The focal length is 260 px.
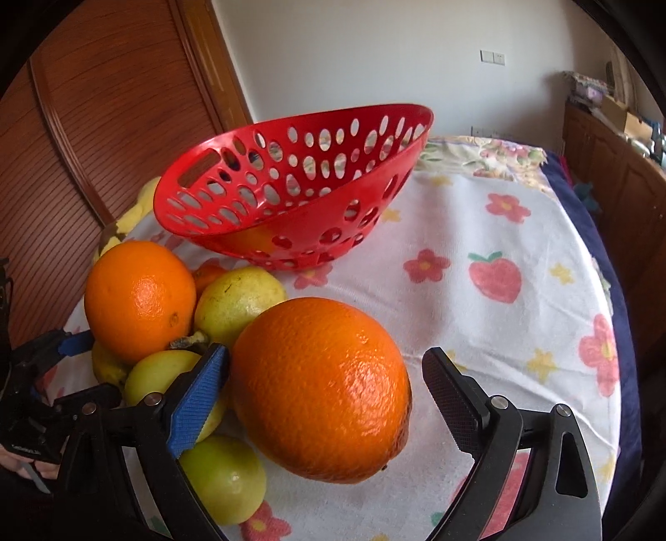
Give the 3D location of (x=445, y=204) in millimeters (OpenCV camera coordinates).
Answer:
(119, -71, 231)

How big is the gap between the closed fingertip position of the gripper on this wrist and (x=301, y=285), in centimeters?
8.4

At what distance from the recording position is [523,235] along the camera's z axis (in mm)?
186

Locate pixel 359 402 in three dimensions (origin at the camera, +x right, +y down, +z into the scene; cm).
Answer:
(1.1, 4.1, 7.6)

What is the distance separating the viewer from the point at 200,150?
23.7 cm

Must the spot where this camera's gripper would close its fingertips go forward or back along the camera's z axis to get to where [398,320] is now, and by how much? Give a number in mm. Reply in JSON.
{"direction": "forward", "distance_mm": 36}

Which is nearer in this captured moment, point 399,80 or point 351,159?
point 351,159

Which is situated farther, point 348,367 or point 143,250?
point 143,250

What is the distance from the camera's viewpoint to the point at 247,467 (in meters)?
0.09

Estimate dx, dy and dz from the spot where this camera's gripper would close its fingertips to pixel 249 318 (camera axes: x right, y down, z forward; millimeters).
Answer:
(-44, -12, 8)

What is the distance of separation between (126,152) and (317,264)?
93.0cm

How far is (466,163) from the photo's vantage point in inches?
31.38

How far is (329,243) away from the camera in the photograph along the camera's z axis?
16.6cm

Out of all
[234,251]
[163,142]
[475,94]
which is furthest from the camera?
[475,94]

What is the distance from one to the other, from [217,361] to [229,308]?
1.70 inches

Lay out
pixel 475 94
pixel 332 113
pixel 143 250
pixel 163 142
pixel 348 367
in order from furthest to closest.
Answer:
1. pixel 475 94
2. pixel 163 142
3. pixel 332 113
4. pixel 143 250
5. pixel 348 367

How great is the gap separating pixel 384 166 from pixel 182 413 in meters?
0.13

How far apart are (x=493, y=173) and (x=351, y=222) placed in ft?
2.90

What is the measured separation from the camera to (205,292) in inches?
5.55

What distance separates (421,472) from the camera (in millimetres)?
99

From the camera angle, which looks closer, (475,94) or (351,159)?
(351,159)

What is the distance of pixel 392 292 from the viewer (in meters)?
0.18

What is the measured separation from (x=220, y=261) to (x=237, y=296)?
0.13 meters

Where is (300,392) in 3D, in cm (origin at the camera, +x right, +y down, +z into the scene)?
(-0.8, 3.8, 7.6)

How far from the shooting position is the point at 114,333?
99 millimetres

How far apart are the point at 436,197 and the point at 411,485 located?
0.25 m

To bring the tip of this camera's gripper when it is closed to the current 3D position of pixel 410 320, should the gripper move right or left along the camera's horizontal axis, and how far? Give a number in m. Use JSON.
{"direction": "right", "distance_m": 0.055}
